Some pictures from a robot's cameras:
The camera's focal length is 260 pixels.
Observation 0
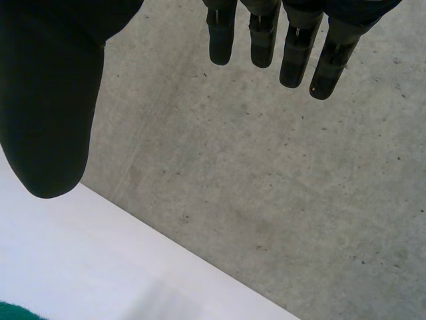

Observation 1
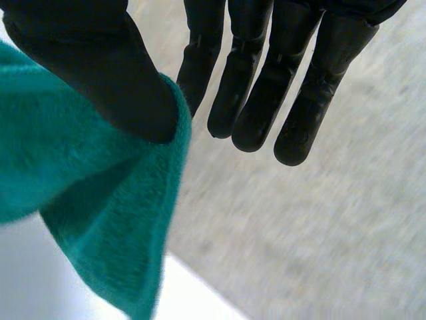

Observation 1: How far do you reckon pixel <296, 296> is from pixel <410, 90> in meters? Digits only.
0.492
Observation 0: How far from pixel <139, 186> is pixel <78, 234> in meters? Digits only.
0.215
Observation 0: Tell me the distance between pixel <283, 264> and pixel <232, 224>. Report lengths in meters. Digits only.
0.162
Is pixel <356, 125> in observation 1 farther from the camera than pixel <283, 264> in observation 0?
No.
